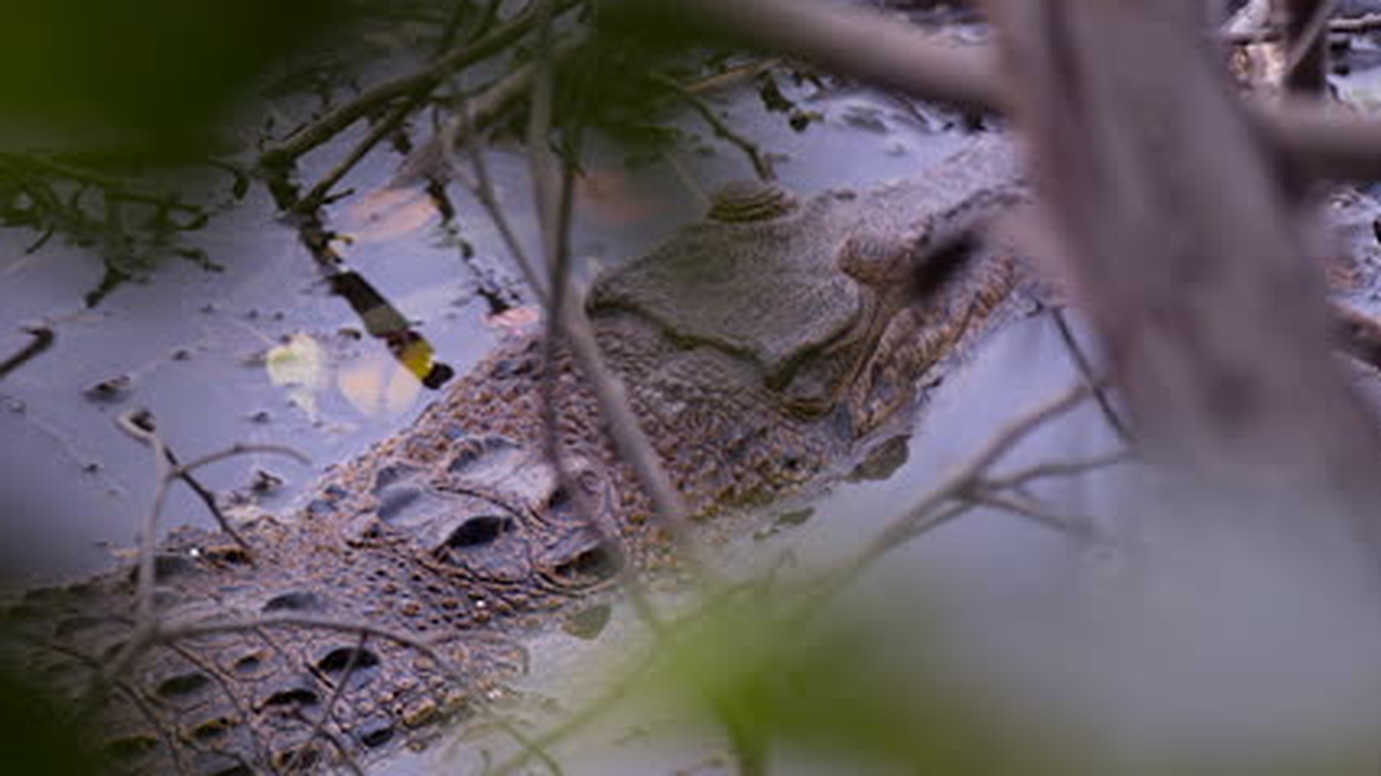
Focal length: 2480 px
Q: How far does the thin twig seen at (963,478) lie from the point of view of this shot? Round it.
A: 1.4 metres.
